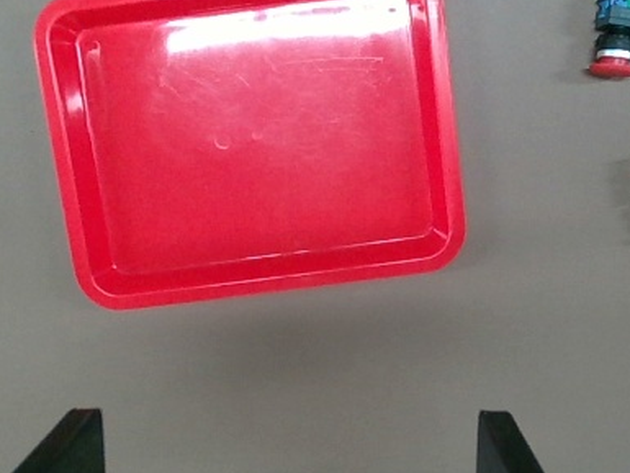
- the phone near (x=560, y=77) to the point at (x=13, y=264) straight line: not found
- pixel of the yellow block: not visible
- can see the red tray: yes
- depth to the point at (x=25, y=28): 53 centimetres
